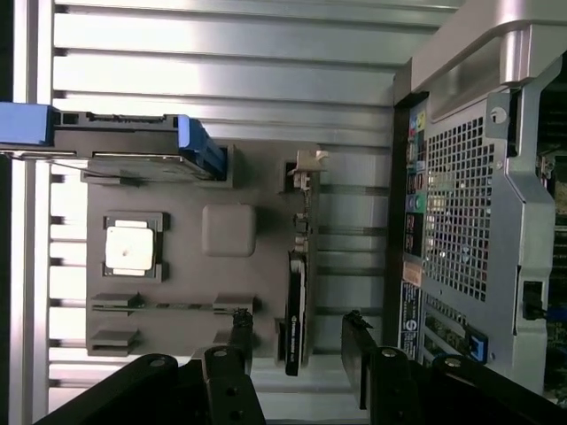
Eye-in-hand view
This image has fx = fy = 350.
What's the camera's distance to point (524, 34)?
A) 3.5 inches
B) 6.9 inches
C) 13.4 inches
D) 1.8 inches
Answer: B
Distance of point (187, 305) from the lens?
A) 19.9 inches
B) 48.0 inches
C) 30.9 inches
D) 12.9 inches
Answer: D
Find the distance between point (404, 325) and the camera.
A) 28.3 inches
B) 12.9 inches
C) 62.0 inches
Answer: B
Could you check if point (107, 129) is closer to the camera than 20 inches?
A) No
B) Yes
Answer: B
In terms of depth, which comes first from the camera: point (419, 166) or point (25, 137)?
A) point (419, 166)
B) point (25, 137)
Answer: B
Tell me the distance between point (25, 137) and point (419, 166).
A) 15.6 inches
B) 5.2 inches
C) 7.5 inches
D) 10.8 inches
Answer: D
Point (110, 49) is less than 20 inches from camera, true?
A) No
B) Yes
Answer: B
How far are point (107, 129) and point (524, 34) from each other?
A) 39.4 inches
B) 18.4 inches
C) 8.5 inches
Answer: C
